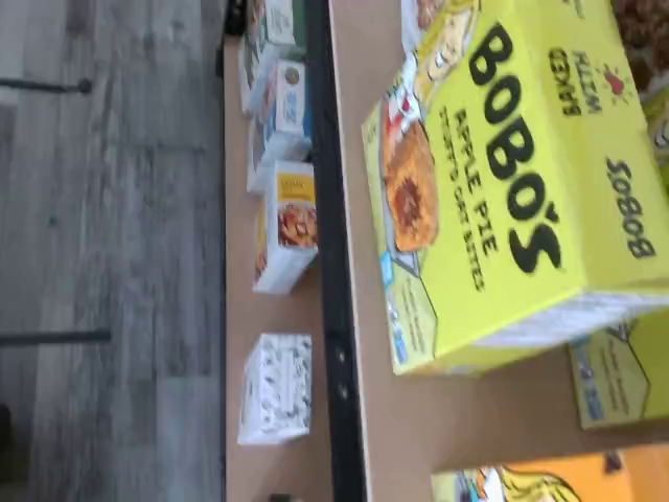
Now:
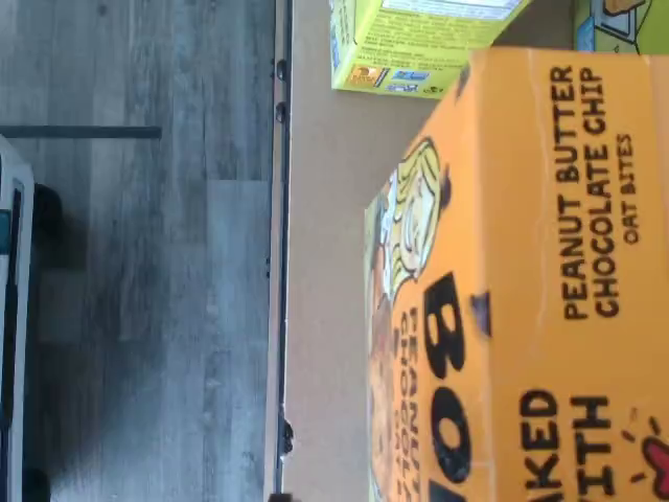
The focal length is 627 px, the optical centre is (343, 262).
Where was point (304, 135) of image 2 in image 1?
[378, 415]
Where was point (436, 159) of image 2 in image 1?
[577, 499]
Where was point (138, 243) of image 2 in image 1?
[85, 450]
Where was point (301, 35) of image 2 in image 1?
[367, 332]
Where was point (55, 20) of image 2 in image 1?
[5, 231]
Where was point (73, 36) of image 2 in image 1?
[23, 246]
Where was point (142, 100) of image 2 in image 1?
[92, 306]
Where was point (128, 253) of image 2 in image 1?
[73, 463]
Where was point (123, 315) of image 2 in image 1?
out of view
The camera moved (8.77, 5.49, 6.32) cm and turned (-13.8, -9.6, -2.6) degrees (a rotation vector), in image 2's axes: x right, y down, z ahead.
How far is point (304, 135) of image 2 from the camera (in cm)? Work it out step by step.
In image 1: (378, 415)
Lens distortion: small
Without the rotation = (378, 415) rotated by (13.8, 9.6, 2.6) degrees = (480, 266)
Shift in x = 480 - 304 = 176 px
Pixels from centre = 480 - 343 = 137 px
Depth = (focal length × move right - pixels from centre × move ahead) / shift = (627 × 8.77 - 137 × 6.32) / 176 = (5498.79 - 865.84) / 176 = 4632.95 / 176 = 26.3 cm
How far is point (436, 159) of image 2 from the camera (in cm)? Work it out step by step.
In image 1: (577, 499)
Lens distortion: small
Without the rotation = (577, 499) rotated by (13.8, 9.6, 2.6) degrees = (678, 362)
Shift in x = 678 - 436 = 242 px
Pixels from centre = 678 - 343 = 335 px
Depth = (focal length × move right - pixels from centre × move ahead) / shift = (627 × 8.77 - 335 × 6.32) / 242 = (5498.79 - 2117.2) / 242 = 3381.59 / 242 = 14.0 cm
